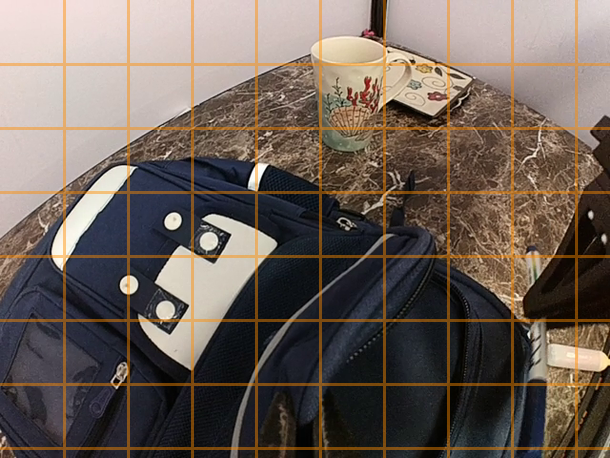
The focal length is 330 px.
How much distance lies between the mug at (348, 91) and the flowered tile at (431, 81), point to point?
It comes to 29.4 centimetres.
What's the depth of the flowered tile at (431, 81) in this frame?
The flowered tile at (431, 81) sits about 54.1 centimetres away.
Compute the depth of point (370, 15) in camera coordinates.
Its depth is about 73.2 centimetres.
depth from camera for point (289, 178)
29.4 centimetres from the camera.
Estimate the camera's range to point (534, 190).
Somewhere near 38.0 centimetres.
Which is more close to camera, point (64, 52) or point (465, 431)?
Looks like point (465, 431).
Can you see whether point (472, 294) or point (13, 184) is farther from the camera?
Point (13, 184) is further away.
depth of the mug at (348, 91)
Approximately 35.5 centimetres.
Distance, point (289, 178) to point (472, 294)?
They're about 18.2 centimetres apart.
